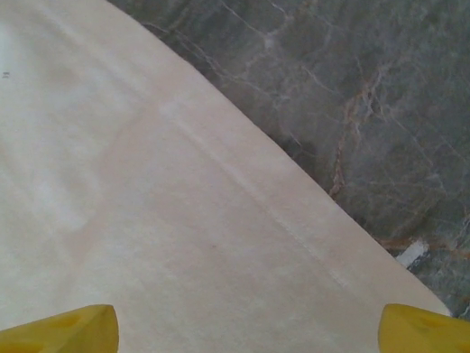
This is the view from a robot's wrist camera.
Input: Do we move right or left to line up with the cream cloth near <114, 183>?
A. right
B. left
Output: B
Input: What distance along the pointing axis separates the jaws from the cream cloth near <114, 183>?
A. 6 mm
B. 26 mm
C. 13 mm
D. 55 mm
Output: D
